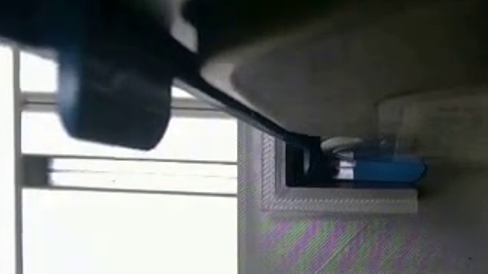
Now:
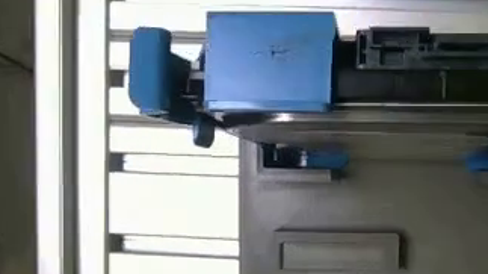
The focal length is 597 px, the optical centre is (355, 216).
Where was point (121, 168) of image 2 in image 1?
[44, 182]
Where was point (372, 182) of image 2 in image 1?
[466, 206]
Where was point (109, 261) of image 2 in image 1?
out of view
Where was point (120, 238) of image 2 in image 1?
out of view
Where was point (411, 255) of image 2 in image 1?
out of view
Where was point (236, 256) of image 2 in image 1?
out of view
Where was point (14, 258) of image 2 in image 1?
out of view
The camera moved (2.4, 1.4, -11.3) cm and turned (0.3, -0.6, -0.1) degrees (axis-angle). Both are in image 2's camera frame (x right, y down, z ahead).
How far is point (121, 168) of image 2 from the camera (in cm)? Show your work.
Same point in image 1: (44, 182)
Lens distortion: small
With the camera's turn undone = (44, 182) rotated by (-0.3, 0.6, 0.1) degrees = (52, 185)
Shift in x = 52 - 121 = -69 px
Pixels from centre = 52 - 355 = -303 px
Depth = (focal length × move right - pixels from centre × move ahead) / shift = (597 × 2.4 - (-303) × (-11.3)) / (-69) = (1432.8 - 3423.9) / (-69) = -1991.1 / (-69) = 28.9 cm
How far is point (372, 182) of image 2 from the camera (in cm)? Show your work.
Same point in image 1: (466, 206)
Lens distortion: small
With the camera's turn undone = (466, 206) rotated by (-0.3, 0.6, 0.1) degrees = (472, 209)
Shift in x = 472 - 372 = 100 px
Pixels from centre = 472 - 355 = 117 px
Depth = (focal length × move right - pixels from centre × move ahead) / shift = (597 × 2.4 - 117 × (-11.3)) / 100 = (1432.8 - (-1322.1)) / 100 = 2754.9 / 100 = 27.5 cm
